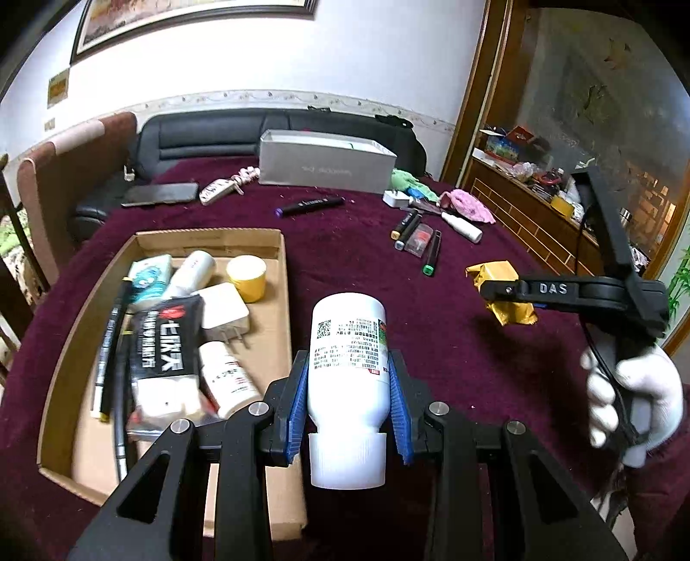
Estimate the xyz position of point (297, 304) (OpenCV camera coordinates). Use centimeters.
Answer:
(-5.1, 1.3, 27.2)

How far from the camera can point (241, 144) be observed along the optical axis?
1.212m

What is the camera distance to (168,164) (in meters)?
1.097

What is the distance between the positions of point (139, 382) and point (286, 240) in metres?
0.274

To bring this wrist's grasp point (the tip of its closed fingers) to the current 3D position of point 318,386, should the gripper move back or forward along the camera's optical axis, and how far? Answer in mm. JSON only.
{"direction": "back", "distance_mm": 38}

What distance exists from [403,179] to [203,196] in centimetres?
47.4

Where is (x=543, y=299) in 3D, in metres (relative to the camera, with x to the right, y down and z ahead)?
(0.133, 0.005, 0.143)

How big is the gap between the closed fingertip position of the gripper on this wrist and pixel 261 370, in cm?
10.5

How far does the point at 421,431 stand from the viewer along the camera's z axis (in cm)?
6.9

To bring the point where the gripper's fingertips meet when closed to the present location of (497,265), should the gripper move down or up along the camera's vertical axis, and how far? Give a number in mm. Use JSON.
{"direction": "up", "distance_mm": 62}

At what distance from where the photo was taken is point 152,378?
5.01 inches

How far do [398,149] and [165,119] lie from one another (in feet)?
4.745

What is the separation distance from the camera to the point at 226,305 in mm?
215

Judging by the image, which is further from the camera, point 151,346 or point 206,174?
point 206,174

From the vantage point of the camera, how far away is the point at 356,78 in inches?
50.10

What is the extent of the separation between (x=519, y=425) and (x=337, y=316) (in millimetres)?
80

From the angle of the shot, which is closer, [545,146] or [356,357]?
[356,357]

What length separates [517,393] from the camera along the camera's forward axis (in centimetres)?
22.8

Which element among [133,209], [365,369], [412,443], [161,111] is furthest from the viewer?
[161,111]

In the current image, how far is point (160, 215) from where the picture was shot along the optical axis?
352 mm

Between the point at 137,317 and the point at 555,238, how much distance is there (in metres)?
1.225

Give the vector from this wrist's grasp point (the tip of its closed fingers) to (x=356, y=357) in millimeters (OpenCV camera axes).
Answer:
(4, -11, -34)

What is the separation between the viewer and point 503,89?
984 mm

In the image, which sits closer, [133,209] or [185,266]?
[185,266]

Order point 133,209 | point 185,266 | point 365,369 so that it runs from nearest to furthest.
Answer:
point 365,369 < point 185,266 < point 133,209

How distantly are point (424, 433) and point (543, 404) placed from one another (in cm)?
26.5

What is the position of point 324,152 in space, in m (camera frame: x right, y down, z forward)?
(-0.042, -0.276, 0.471)
